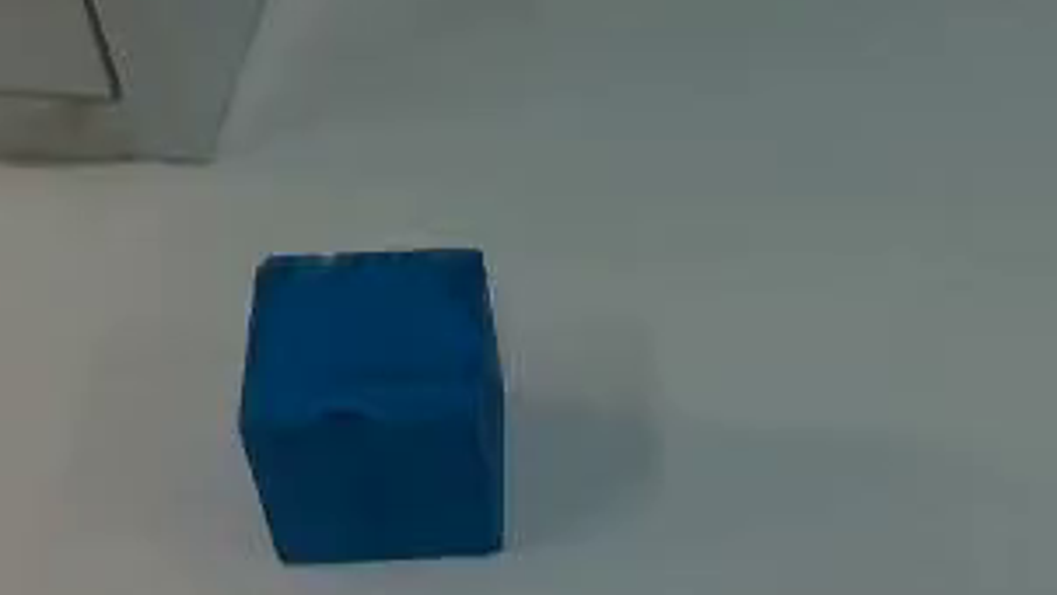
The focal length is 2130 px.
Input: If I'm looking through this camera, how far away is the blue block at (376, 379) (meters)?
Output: It's about 0.445 meters away.
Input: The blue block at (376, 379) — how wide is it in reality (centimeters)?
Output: Best guess: 5.4 centimeters.
